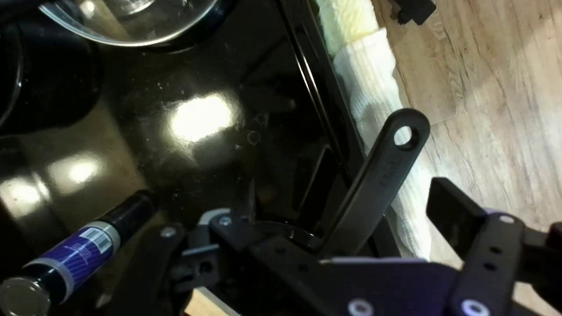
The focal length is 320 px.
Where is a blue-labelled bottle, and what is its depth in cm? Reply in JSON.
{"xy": [49, 278], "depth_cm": 27.1}
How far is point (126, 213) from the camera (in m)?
0.36
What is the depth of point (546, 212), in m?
1.28
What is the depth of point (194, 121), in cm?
34.0
